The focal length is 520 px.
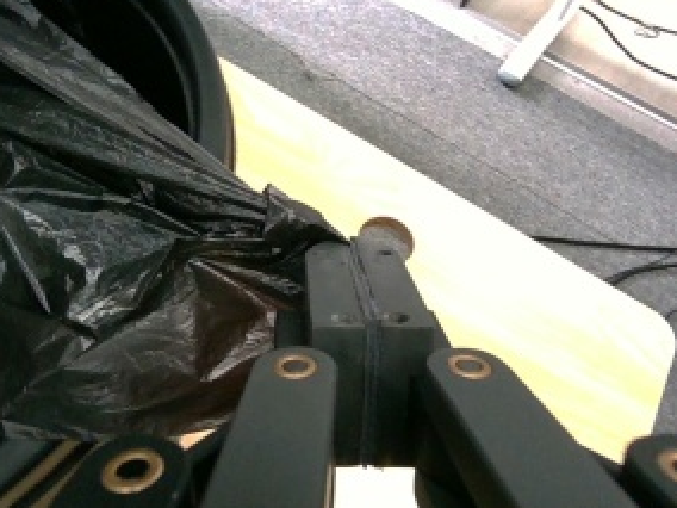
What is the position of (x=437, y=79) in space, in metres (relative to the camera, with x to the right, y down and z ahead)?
(0.280, -0.498, 1.501)

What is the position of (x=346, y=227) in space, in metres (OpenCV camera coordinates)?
(0.006, -0.023, 0.458)

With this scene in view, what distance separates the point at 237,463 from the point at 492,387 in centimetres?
3.4

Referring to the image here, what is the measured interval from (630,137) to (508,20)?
527 mm

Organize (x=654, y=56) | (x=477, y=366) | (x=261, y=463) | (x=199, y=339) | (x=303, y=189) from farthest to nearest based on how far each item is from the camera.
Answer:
(x=654, y=56), (x=303, y=189), (x=199, y=339), (x=477, y=366), (x=261, y=463)

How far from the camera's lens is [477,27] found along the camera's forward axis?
1644mm

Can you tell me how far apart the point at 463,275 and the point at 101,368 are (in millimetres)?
385

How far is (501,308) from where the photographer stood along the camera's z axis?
0.446m

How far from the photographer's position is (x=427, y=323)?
8.3cm

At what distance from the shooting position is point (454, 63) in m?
1.547

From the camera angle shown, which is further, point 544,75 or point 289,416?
point 544,75

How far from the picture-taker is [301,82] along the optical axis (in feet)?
4.609

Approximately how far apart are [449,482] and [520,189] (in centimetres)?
137.6

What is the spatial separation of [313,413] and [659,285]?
1455 millimetres

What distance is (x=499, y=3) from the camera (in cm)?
171.6

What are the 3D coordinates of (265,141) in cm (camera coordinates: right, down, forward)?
(-7.0, -10.6, 48.9)

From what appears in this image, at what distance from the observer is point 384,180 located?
1.611 feet

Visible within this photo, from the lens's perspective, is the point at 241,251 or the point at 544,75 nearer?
the point at 241,251

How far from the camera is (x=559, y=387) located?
1.381 ft

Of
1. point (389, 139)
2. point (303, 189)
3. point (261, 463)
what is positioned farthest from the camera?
point (389, 139)

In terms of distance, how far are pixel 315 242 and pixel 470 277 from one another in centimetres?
35.1

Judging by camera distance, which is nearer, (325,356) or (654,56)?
(325,356)

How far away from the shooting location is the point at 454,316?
1.428ft
